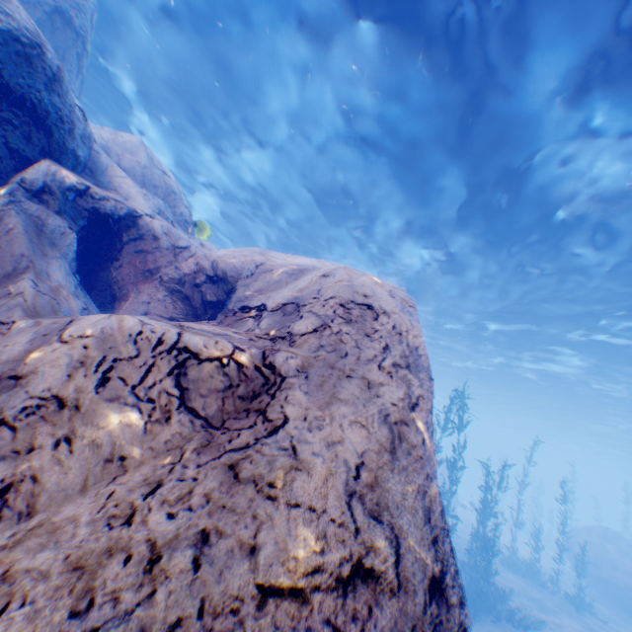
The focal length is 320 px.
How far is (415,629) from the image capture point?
1.76m

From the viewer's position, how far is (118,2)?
9336 mm

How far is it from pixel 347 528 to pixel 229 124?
45.8 ft

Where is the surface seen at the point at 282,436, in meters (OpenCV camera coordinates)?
(-0.22, 0.81, 2.11)

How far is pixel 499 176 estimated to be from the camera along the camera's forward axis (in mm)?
10086

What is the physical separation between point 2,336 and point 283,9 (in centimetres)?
969

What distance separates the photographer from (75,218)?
4340 mm

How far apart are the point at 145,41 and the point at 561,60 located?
11.8 m

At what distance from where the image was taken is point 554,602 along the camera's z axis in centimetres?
1444

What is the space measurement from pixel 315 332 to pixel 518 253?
13219 millimetres

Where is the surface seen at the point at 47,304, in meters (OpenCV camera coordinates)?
(-2.75, -0.12, 3.24)

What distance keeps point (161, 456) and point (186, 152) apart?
638 inches

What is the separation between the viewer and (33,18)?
21.6ft

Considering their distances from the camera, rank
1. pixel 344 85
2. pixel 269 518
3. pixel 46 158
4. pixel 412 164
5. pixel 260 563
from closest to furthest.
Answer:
pixel 260 563 → pixel 269 518 → pixel 46 158 → pixel 344 85 → pixel 412 164

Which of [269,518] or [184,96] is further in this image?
[184,96]

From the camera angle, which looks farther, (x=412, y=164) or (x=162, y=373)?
(x=412, y=164)

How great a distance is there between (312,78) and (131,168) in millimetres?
5860

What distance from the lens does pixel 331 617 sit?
5.11 ft

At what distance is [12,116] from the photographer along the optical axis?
3910 mm

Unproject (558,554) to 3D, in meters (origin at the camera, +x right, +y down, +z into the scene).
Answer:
(12.12, 11.92, 15.80)

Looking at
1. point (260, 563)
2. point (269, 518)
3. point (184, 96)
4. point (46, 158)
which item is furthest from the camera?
point (184, 96)

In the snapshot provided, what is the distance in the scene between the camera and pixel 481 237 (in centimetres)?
1296
